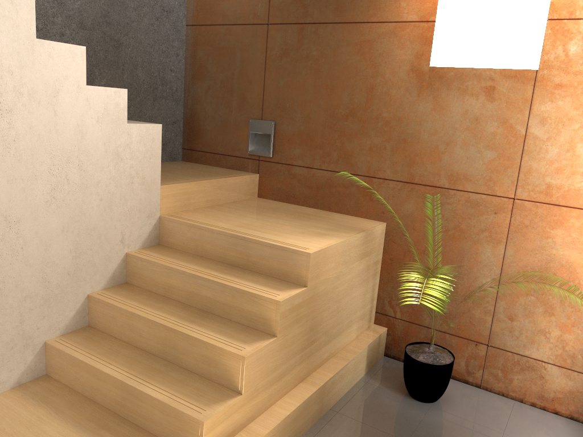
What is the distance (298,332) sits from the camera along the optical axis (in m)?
2.54

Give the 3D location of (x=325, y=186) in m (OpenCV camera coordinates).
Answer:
(0.24, -0.23, 3.54)

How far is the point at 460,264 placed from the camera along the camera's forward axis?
10.2 feet

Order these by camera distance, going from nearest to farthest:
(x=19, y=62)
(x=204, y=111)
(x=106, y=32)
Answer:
(x=19, y=62) → (x=106, y=32) → (x=204, y=111)

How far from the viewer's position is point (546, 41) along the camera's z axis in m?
2.70

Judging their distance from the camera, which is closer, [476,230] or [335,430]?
[335,430]

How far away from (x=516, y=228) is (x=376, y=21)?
1.53 meters

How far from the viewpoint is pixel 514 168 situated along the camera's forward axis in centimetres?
287

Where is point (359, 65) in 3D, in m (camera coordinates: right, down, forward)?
(0.44, -0.99, 3.28)

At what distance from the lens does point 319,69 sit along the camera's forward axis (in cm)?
343

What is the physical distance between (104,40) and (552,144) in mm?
2874

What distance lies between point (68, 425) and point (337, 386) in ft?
4.57

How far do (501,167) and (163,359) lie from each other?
6.97 feet

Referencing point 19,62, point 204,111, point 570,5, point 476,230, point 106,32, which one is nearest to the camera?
point 19,62

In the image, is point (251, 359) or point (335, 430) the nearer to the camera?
point (251, 359)

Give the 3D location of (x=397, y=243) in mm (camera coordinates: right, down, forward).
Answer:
(697, 166, 3314)

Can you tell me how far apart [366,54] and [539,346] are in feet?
6.78

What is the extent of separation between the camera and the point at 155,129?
2.88m

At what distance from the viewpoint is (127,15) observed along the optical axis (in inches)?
139

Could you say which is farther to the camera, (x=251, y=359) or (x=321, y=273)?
(x=321, y=273)

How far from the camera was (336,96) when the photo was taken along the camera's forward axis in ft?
11.1

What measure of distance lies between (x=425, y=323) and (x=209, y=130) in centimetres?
219

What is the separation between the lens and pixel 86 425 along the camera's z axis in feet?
7.19
